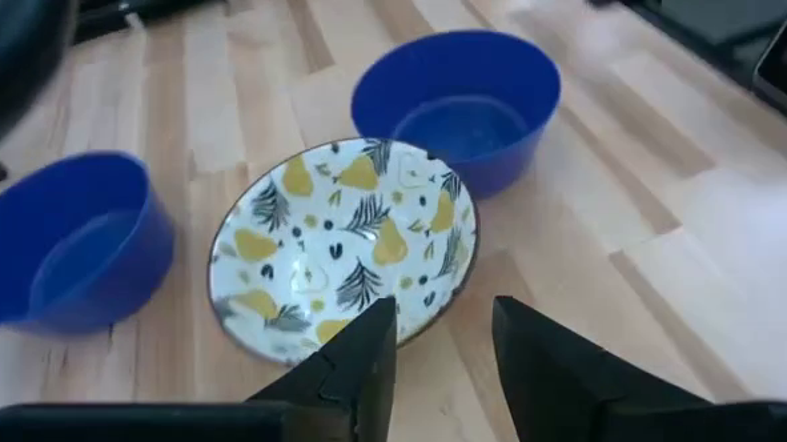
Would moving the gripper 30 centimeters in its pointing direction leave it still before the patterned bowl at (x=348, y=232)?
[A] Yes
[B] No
[B]
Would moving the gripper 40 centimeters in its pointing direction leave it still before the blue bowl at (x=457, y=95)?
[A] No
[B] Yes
[A]
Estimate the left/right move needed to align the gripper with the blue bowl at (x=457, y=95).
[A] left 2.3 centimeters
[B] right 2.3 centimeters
[B]
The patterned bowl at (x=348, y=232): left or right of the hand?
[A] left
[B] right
[A]
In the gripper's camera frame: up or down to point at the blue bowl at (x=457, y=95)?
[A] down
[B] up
[B]
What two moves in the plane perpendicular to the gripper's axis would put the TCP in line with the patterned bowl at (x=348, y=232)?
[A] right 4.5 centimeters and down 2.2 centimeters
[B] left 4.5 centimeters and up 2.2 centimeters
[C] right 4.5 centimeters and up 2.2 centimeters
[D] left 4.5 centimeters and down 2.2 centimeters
[D]
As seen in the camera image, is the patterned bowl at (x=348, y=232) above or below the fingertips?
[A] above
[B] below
[A]
